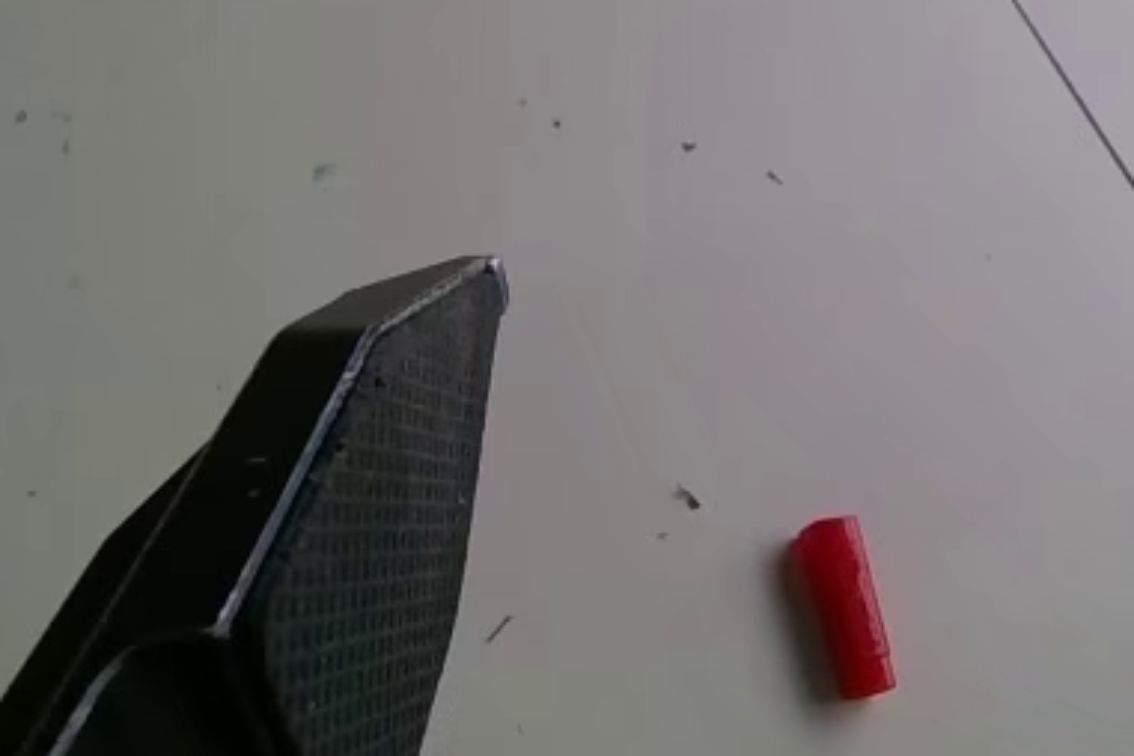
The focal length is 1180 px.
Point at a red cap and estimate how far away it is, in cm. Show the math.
Position in the image: (831, 552)
Edge pixels: (821, 519), (869, 694)
Apparent span = √((869 - 821)² + (694 - 519)²) = 181 px
Physical span ≈ 3.2 cm
Distance = focal length · physical span / apparent span = 1180 · 3.2 / 181 = 20.9 cm
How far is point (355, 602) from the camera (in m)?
0.070
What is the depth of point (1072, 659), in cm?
22.9
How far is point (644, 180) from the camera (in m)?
0.260
